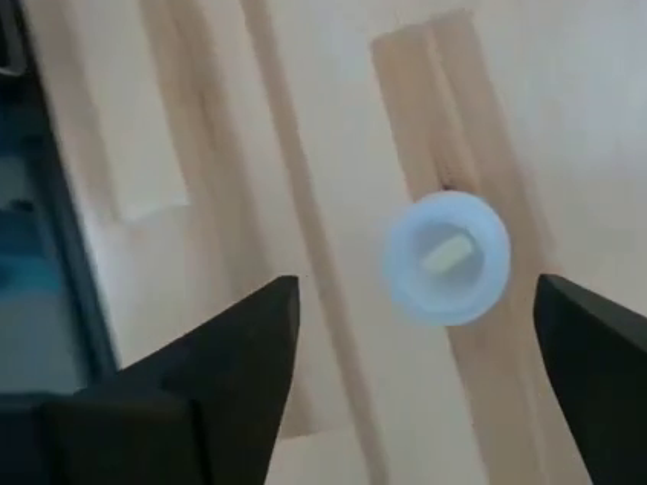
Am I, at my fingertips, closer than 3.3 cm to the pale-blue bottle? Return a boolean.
True
